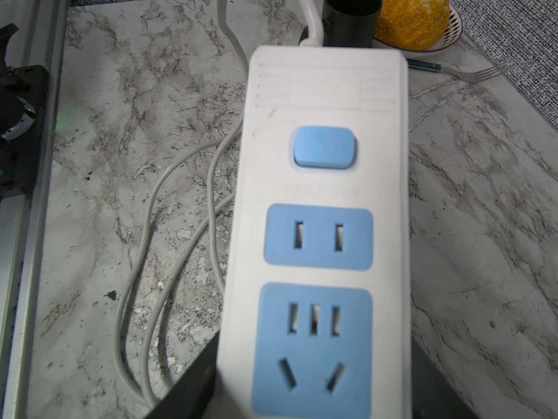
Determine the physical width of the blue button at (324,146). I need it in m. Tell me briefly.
It measures about 0.013 meters.
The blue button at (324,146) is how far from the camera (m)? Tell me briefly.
Roughly 0.079 meters.
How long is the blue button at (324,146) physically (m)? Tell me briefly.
Best guess, 0.020 meters.
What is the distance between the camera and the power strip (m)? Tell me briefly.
The depth is 0.064 meters.
